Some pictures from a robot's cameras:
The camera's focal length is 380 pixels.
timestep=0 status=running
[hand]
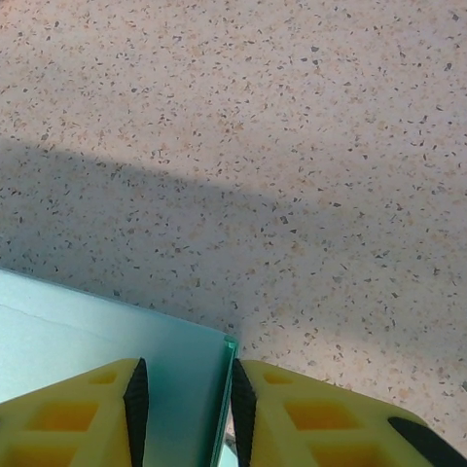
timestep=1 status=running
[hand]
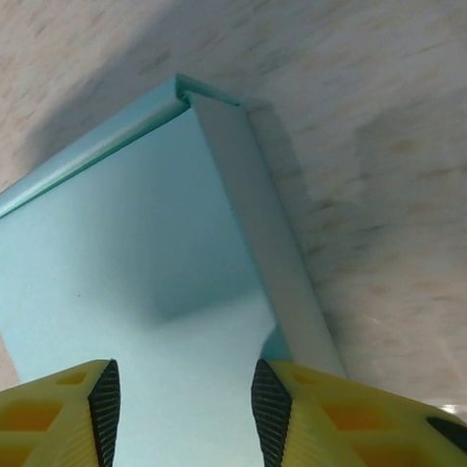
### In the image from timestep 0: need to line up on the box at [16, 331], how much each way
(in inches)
2 inches left; 0 inches up

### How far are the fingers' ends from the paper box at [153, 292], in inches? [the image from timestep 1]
about 1 inch

